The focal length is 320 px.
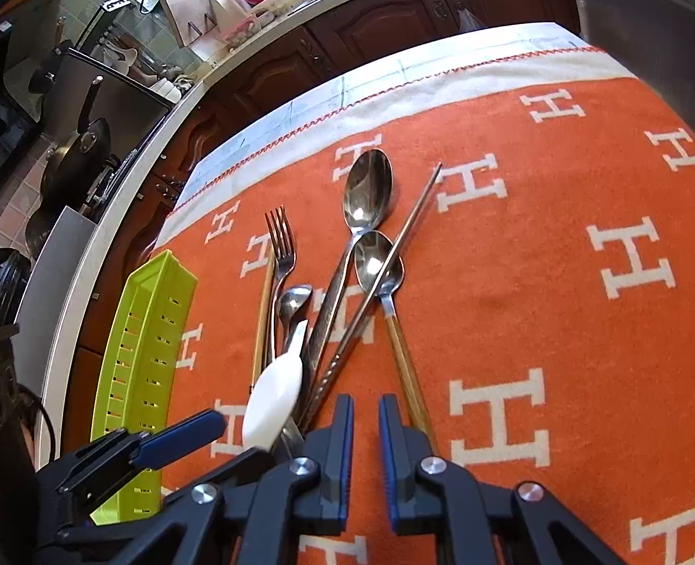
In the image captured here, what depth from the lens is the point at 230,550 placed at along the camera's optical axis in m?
0.056

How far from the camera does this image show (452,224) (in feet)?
0.603

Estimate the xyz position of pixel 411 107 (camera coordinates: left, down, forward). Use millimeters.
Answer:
(-58, -169, 269)

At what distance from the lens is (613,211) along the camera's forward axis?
0.433 ft

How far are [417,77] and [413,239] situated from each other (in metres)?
0.238

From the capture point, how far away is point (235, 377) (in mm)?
217

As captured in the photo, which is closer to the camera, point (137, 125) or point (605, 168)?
point (605, 168)

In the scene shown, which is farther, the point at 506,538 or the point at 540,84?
the point at 540,84

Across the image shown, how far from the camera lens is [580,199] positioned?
0.146 metres

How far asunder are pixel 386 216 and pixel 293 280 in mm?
80

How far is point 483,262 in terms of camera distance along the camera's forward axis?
0.162 m

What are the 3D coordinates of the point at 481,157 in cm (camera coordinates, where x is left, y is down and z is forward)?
(-9.1, -9.0, 19.8)

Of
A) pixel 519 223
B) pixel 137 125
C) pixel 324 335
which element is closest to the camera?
pixel 519 223

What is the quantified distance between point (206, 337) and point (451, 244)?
212mm

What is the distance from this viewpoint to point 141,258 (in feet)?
1.795

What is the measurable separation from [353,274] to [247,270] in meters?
0.111

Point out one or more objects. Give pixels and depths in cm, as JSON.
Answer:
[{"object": "gold handle", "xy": [408, 379], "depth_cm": 14.5}]

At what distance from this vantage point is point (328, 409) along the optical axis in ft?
0.549
